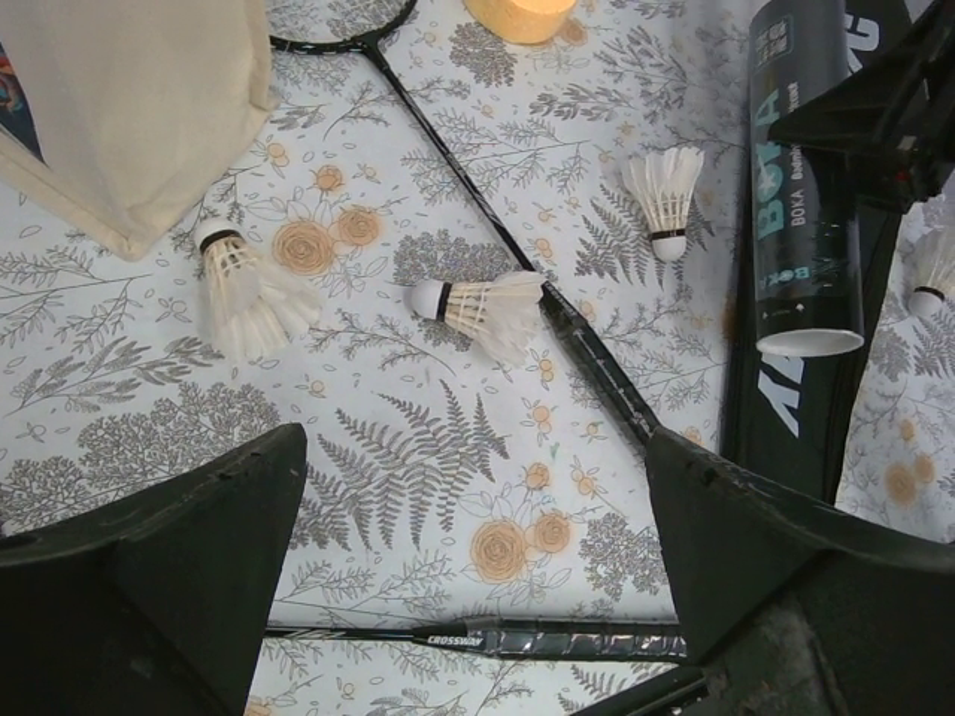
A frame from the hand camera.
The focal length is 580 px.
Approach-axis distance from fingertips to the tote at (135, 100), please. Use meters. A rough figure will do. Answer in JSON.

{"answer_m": 0.20}

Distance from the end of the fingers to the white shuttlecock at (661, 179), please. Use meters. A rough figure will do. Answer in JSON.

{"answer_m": 0.37}

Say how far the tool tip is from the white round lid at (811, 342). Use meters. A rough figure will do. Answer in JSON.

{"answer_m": 0.35}

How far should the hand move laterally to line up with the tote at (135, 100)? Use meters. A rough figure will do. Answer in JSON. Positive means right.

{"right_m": -0.17}

